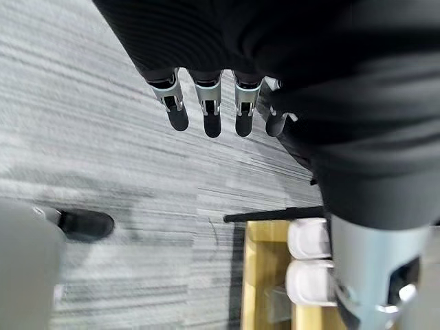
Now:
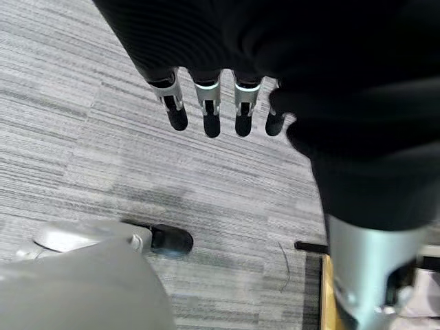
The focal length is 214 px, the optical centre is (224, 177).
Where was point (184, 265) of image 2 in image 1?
[104, 248]
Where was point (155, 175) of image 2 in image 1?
[66, 157]
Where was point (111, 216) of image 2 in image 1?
[10, 200]
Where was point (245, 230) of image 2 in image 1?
[173, 209]
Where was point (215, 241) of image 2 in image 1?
[141, 222]
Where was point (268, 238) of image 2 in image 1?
[198, 215]
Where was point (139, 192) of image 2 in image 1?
[45, 175]
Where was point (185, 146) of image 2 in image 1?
[104, 125]
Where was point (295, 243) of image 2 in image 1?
[224, 216]
